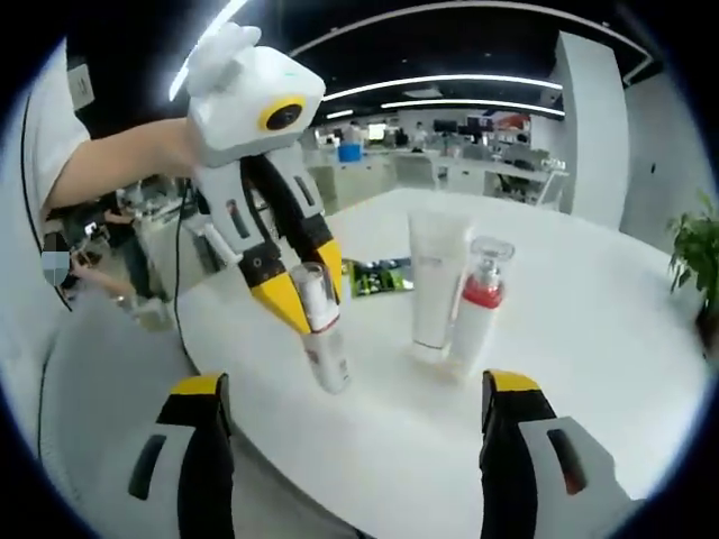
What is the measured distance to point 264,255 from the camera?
139mm

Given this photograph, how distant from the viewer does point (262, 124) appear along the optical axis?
0.341ft

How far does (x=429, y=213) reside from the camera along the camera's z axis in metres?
0.201

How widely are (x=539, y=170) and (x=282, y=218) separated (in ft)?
11.561

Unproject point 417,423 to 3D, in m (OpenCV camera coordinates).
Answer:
(0.065, 0.161, 0.207)

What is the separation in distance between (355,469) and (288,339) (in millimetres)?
218

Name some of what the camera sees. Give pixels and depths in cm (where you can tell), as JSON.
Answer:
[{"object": "white table", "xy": [584, 337]}, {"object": "red-collared pump bottle", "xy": [476, 303], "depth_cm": 18.6}, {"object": "white bottle", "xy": [324, 343], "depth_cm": 17.3}, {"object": "white tube", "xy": [431, 281], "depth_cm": 22.3}]

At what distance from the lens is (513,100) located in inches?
119.82

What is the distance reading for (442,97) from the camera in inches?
147.85

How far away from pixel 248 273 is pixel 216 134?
8.4cm

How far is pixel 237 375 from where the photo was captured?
0.282 meters

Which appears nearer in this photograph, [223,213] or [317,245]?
[223,213]

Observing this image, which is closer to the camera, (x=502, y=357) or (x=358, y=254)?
(x=502, y=357)

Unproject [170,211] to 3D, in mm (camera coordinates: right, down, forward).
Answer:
(-1169, -375, 1139)

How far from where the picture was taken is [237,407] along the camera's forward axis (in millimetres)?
237

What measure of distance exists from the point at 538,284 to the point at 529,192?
9.879 feet

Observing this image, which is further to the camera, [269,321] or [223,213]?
[269,321]

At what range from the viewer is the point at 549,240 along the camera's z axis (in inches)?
20.64
